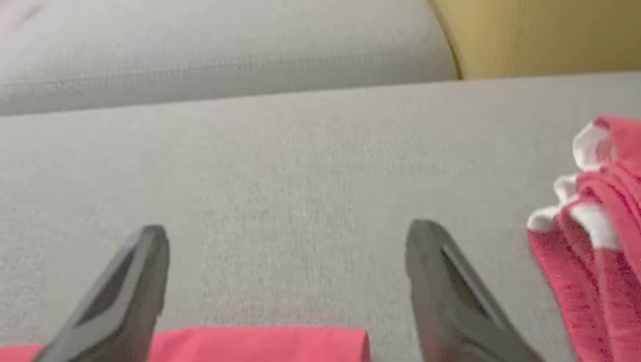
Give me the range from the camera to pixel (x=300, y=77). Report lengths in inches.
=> It's about 25.0in away.
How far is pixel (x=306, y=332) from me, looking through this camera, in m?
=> Approximately 0.230m.
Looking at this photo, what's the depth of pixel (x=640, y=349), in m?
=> That's 0.201m.
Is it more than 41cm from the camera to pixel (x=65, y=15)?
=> yes
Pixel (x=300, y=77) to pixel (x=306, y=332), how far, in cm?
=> About 43.8cm, straight-line.
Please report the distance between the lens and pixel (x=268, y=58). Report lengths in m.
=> About 0.634m from the camera.
